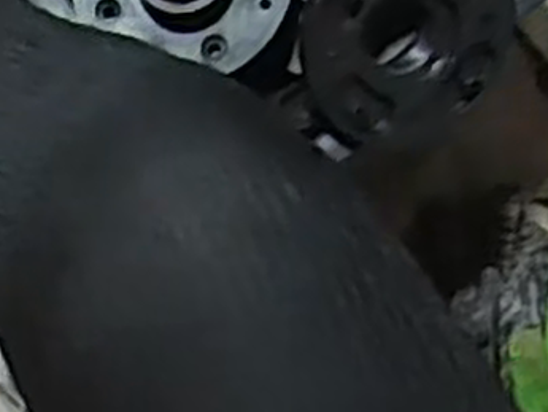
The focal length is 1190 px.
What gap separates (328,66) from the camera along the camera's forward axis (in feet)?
1.767

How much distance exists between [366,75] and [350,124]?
0.078 ft

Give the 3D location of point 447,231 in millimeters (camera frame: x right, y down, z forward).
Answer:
(106, 17, 787)

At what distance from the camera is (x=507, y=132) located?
0.818 m

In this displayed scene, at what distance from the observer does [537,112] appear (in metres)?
0.809

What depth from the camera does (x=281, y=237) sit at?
1.137ft

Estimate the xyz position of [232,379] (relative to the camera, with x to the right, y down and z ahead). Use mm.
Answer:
(-12, 51, 350)

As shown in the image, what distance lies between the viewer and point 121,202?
14.14 inches

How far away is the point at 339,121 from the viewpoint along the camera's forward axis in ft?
1.813

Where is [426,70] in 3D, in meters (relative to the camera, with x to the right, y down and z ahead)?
(0.067, -0.061, 0.565)

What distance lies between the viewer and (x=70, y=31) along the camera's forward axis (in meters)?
0.463

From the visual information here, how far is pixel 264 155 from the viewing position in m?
0.366

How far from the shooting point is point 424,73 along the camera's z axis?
0.566 meters
